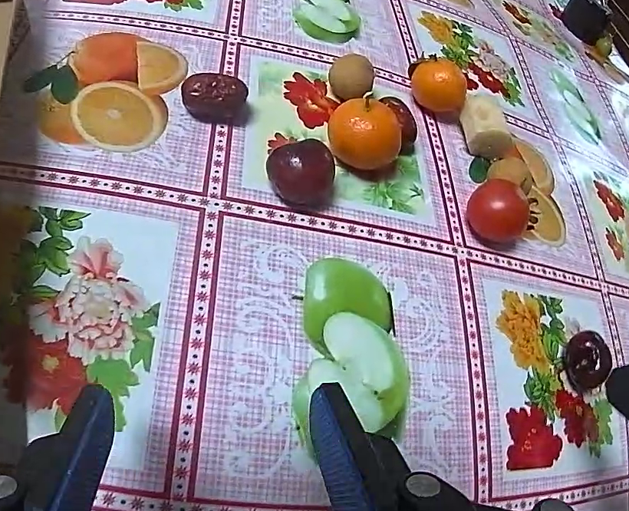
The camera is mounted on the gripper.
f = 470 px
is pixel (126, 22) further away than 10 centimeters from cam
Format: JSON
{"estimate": true}
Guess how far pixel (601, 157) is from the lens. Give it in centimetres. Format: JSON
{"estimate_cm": 34.5}
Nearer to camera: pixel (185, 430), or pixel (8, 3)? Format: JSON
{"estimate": "pixel (185, 430)"}
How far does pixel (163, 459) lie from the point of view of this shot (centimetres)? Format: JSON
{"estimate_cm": 13.9}
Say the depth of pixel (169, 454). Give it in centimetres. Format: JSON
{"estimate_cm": 14.1}
